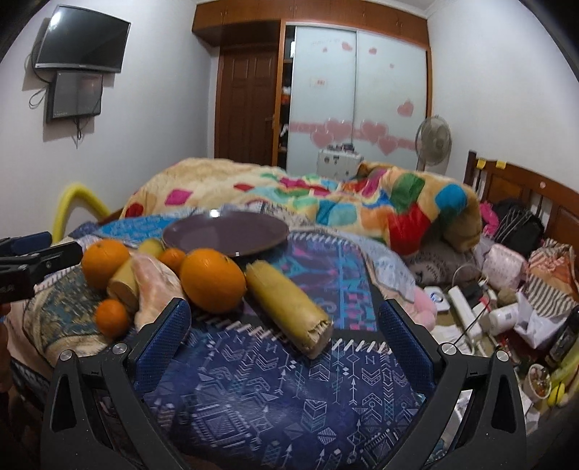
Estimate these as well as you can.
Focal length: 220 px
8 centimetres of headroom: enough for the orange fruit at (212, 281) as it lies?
yes
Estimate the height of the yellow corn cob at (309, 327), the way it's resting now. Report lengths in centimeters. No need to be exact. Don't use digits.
three centimetres
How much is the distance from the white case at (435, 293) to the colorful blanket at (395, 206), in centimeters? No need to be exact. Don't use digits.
thirty-two centimetres
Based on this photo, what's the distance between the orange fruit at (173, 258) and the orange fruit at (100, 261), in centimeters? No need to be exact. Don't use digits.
nine centimetres
